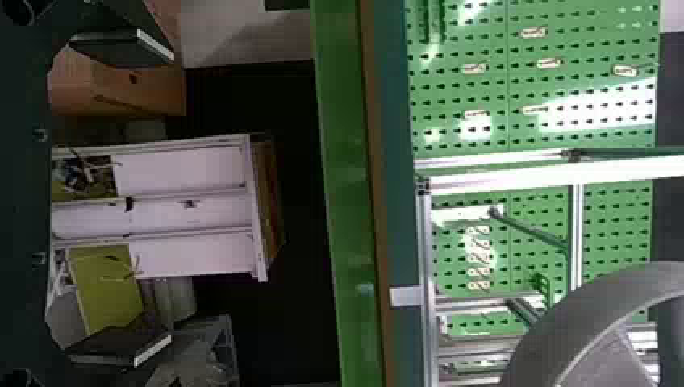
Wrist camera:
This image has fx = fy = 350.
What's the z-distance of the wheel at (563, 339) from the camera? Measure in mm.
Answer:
244 millimeters.
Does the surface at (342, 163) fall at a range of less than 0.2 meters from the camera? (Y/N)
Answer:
N.
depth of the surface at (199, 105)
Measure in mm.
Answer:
1196 millimeters.
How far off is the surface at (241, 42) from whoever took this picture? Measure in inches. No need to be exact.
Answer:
49 inches.
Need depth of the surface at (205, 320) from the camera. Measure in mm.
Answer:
1209 millimeters.
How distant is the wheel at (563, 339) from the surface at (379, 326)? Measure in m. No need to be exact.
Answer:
0.26 meters.
